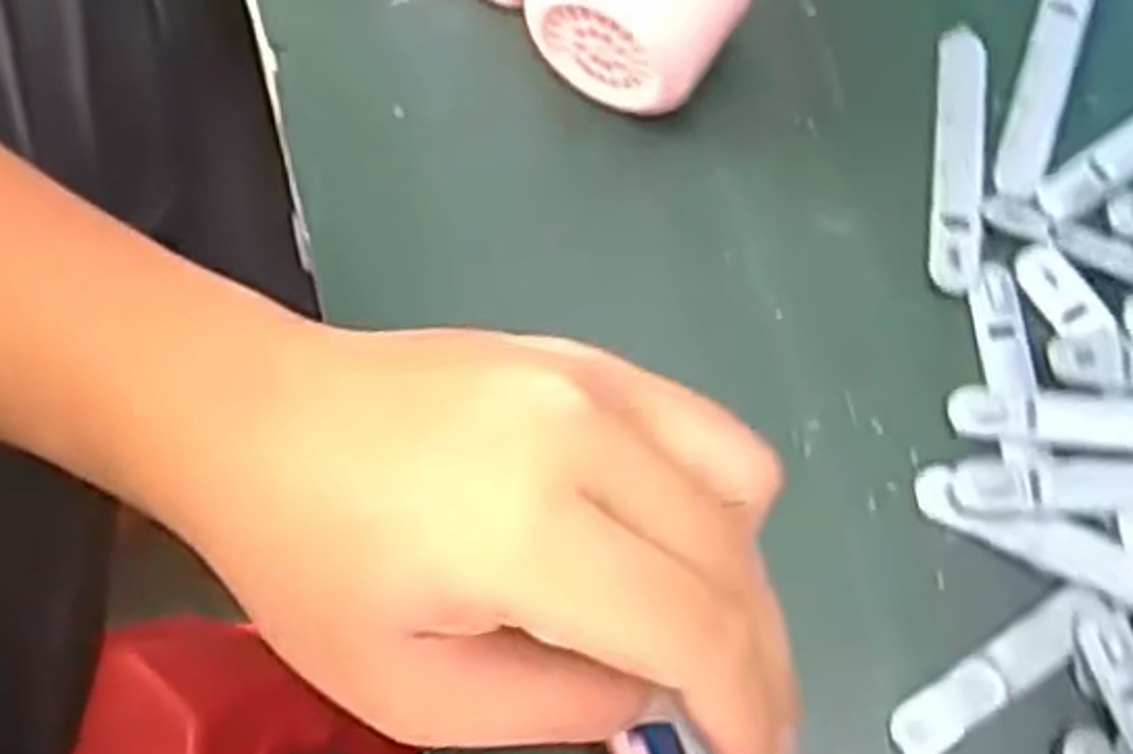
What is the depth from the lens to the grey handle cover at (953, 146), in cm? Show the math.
Edges: (963, 26), (953, 297)
Actual size parallel to the image plane ≈ 8.7 cm
Size in pixels = √((963 - 953)² + (297 - 26)²) = 271 px
Focal length ≈ 1260 px
Distance from the camera = focal length · actual size / size in pixels = 1260 · 8.7 / 271 = 40.5 cm
